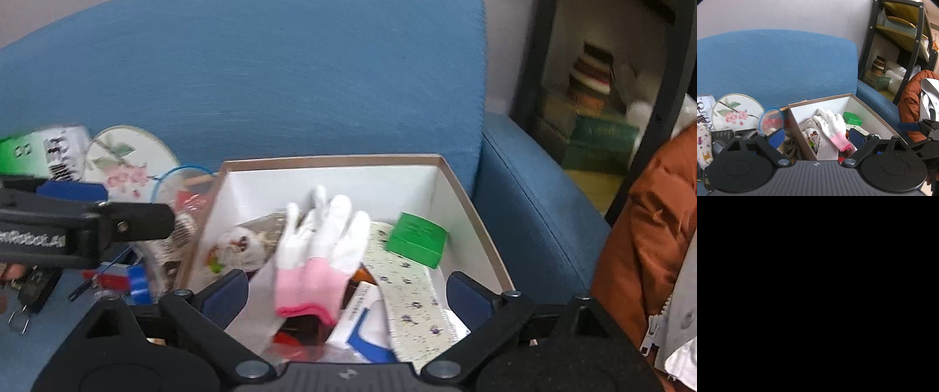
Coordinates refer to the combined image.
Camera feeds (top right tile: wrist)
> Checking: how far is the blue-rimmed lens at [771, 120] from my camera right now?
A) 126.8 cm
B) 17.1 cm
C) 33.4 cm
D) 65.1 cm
C)
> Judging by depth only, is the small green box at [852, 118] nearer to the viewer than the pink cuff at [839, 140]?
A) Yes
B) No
B)
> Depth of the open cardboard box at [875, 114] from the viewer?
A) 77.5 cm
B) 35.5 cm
B)
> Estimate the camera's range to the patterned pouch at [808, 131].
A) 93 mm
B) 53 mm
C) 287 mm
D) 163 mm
C)
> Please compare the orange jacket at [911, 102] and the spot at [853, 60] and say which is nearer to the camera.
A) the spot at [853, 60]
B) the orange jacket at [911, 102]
B)
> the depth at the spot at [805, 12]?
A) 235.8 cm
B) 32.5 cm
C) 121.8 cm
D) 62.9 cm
B)
